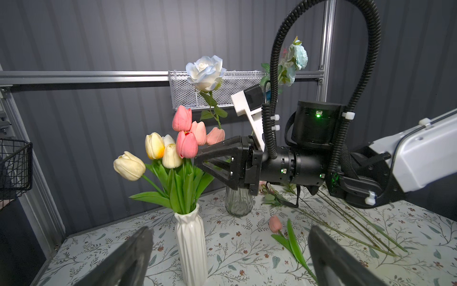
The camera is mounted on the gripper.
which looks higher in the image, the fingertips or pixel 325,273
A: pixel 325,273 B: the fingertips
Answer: B
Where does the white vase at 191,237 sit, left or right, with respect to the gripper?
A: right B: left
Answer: B
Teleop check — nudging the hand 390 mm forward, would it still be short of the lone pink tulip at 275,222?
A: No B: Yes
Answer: A
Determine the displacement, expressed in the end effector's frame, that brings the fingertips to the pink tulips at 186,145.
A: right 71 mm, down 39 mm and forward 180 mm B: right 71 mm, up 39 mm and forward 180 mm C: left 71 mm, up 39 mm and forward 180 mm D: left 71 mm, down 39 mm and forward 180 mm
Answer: D
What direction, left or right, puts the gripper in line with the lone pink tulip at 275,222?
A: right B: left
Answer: A
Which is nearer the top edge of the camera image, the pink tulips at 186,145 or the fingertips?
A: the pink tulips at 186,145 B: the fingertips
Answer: A
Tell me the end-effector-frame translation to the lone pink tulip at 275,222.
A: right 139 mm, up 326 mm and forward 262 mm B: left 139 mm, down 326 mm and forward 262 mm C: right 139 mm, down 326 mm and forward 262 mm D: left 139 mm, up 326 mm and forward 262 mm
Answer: C
